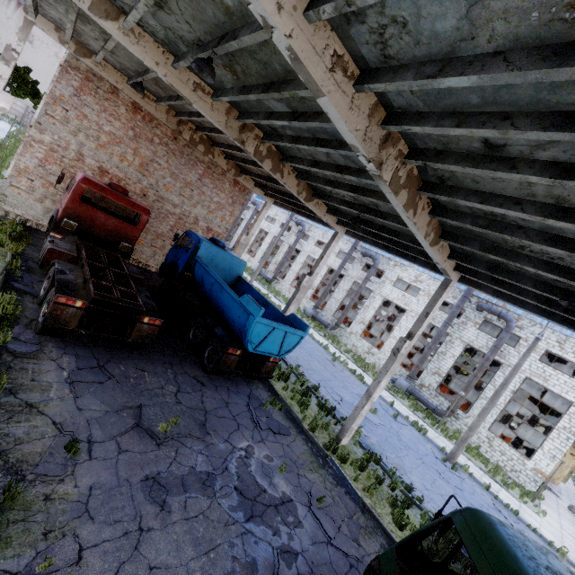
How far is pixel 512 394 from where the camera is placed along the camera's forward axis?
22.3 metres

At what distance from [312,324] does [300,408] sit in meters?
21.0

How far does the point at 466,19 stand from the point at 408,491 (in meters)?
13.2

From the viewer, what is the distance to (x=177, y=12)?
581cm

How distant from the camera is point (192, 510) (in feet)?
18.4

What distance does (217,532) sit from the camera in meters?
5.51

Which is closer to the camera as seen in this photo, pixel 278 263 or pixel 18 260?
pixel 18 260

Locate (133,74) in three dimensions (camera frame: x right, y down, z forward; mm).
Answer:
(-6402, -8866, 11945)

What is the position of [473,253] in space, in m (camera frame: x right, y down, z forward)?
(5.65, -1.02, 8.72)

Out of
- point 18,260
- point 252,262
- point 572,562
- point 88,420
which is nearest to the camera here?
point 88,420

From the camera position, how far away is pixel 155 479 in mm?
5781

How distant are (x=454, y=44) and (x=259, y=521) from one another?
881cm

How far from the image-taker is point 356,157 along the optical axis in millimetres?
7930

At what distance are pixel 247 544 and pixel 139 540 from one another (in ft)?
6.83

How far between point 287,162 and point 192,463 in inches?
390

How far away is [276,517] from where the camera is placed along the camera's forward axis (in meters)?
6.56

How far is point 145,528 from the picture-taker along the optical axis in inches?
192

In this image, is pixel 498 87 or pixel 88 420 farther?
pixel 88 420

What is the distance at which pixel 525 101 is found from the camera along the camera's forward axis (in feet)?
11.9

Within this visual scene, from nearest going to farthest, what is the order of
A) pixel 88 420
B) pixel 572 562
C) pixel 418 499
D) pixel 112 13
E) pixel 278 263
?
pixel 88 420 → pixel 112 13 → pixel 418 499 → pixel 572 562 → pixel 278 263

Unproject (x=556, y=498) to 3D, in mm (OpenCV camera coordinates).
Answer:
(21483, 16820, 22953)

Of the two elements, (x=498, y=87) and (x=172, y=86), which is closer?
(x=498, y=87)

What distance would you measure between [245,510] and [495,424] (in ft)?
88.9
